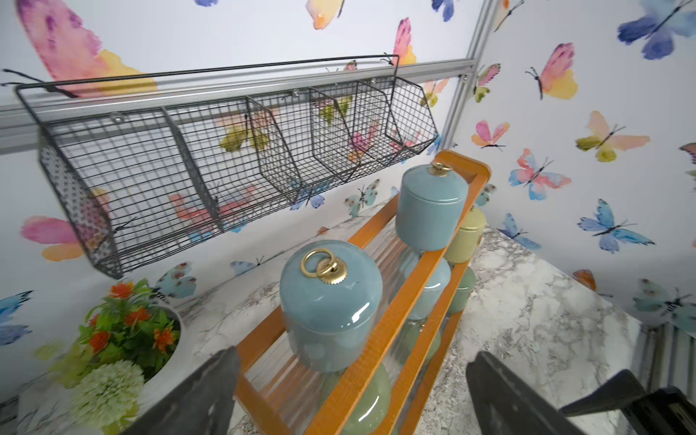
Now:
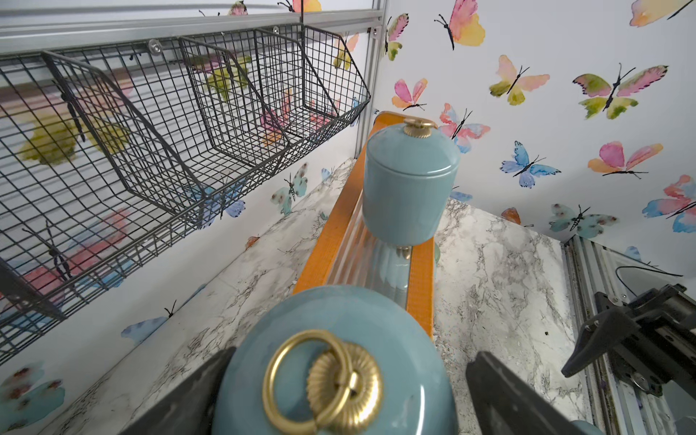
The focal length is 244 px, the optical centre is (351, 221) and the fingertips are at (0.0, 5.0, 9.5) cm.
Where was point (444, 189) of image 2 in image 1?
[450, 215]
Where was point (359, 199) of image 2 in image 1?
[396, 211]
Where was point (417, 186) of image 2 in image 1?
[430, 208]
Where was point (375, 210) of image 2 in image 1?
[401, 220]
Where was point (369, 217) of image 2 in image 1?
[397, 224]
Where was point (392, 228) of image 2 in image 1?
[411, 235]
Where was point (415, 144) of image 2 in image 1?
[434, 180]
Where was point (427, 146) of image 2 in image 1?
[442, 182]
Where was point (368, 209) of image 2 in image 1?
[397, 218]
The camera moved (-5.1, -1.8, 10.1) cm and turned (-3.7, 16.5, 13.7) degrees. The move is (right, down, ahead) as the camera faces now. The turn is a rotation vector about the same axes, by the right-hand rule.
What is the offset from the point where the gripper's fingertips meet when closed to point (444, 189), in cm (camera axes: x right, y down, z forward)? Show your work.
Same point in image 1: (450, 215)
Lens distortion: small
Corrected for the turn = (450, 215) rotated by (3.7, -16.5, -13.7) degrees = (370, 186)
Disparity in x = 370 - 444 = -74 px
Pixels from centre = 370 - 351 = 19 px
Depth = (focal length · move right - pixels from centre · move ahead) / disparity = (244 · (-5.1) - 19 · 10.1) / (-74) = (-1244.4 - 191.9) / (-74) = -1436.3 / (-74) = 19.4 cm
Right of the camera = (x - centre x) · depth / focal length = (444 - 351) · 19.4 / 244 = 7.4 cm
Down from the camera = (y - centre y) · depth / focal length = (189 - 221) · 19.4 / 244 = -2.5 cm
Offset = (right, down, depth) - fingertips = (7.4, -2.5, 19.4) - (0.0, 5.0, 9.5) = (7.4, -7.5, 9.9) cm
Between the fingers? no
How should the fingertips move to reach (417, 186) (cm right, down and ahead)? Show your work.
Same point in image 1: (430, 208)
Lens distortion: small
Corrected for the turn = (430, 208) rotated by (3.7, -16.5, -13.7) degrees = (351, 184)
Disparity in x = 351 - 417 = -66 px
Pixels from centre = 351 - 351 = 0 px
Depth = (focal length · move right - pixels from centre · move ahead) / disparity = (244 · (-5.1) - 0 · 10.1) / (-66) = (-1244.4 - 0) / (-66) = -1244.4 / (-66) = 18.9 cm
Right of the camera ≈ 5.1 cm
Down from the camera ≈ -2.5 cm
Offset = (right, down, depth) - fingertips = (5.1, -2.5, 18.9) - (0.0, 5.0, 9.5) = (5.1, -7.5, 9.4) cm
Between the fingers? no
